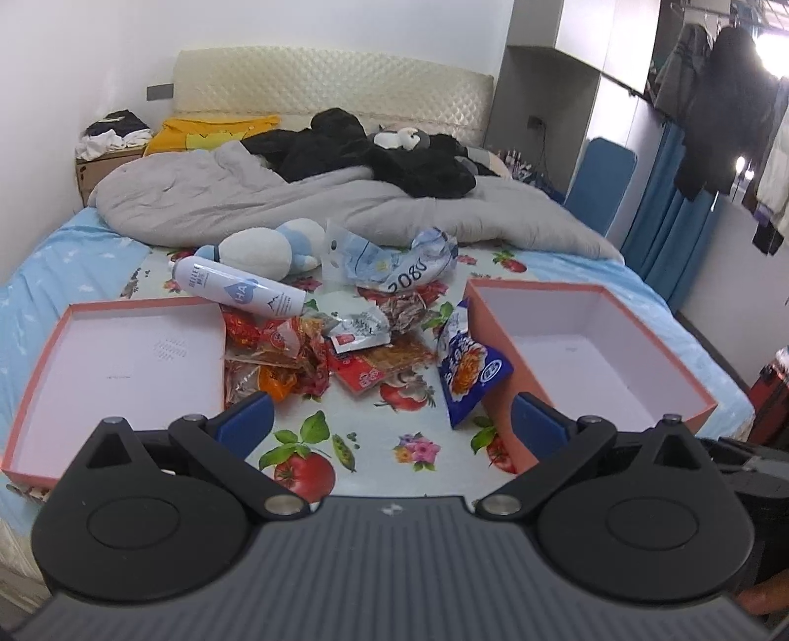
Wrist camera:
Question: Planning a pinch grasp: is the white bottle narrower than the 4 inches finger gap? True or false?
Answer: true

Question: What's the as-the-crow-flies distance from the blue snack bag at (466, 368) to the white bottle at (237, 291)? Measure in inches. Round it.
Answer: roughly 14 inches

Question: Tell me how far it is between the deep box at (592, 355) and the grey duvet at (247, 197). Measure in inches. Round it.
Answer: roughly 33 inches

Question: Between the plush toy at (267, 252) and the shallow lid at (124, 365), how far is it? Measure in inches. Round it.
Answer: roughly 12 inches

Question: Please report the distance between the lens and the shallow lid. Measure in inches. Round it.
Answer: roughly 17 inches

